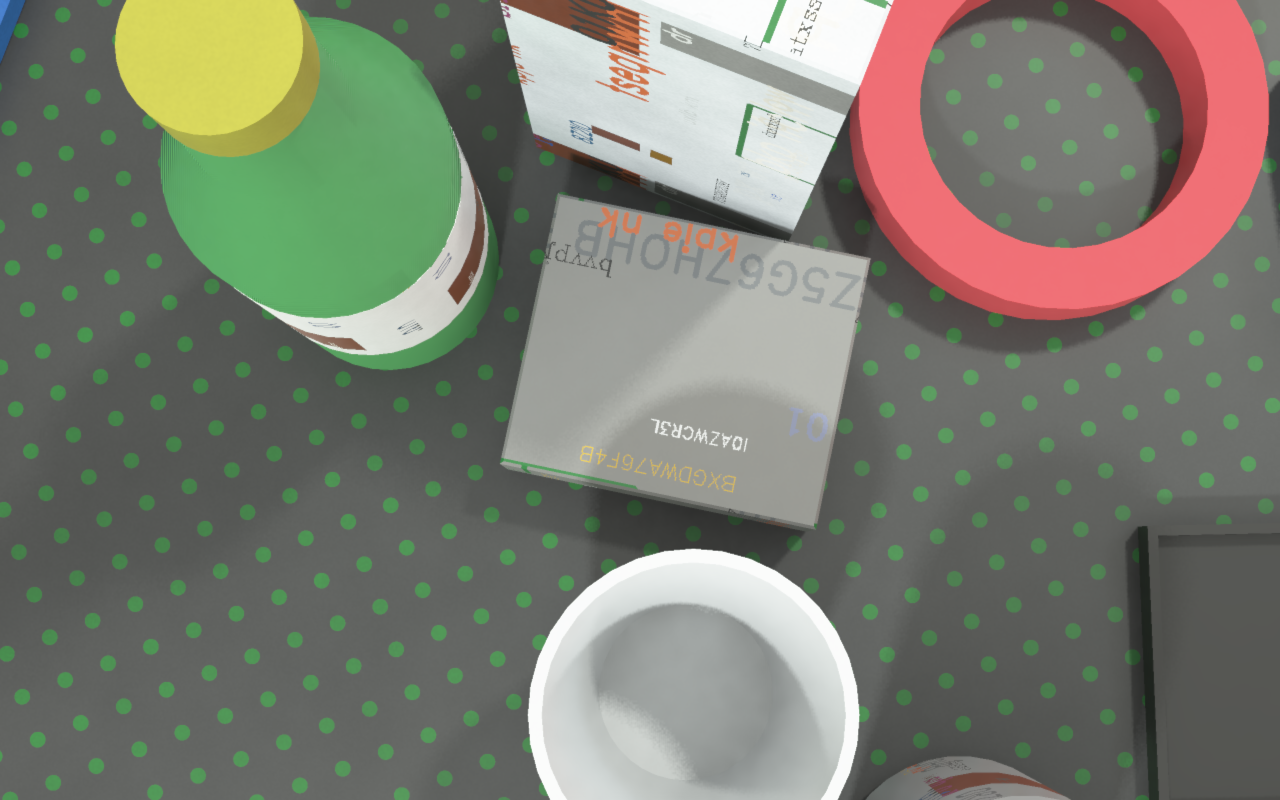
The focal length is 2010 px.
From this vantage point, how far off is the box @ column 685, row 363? 518 mm
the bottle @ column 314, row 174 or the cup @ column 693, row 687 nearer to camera the bottle
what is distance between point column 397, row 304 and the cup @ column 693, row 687 152 mm
